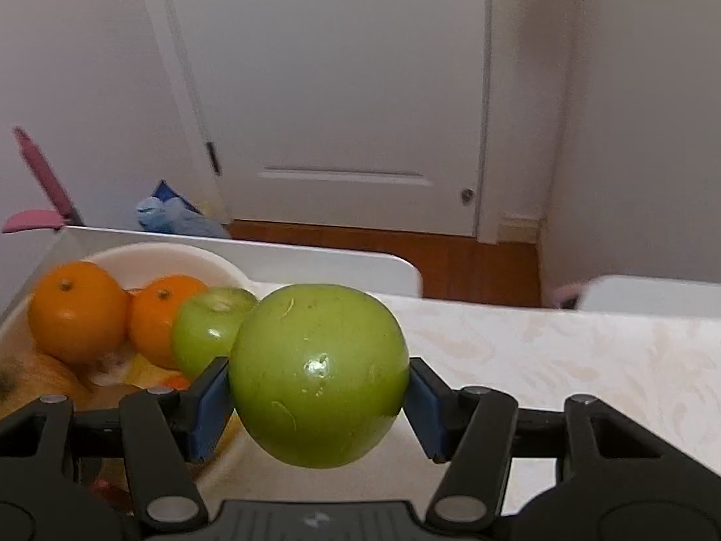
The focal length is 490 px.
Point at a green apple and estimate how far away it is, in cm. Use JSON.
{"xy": [318, 373], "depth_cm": 11.2}
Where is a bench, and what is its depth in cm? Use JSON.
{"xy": [603, 373], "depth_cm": 24.9}
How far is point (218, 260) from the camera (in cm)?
31.1
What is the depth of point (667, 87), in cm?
45.5
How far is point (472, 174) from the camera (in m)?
1.25
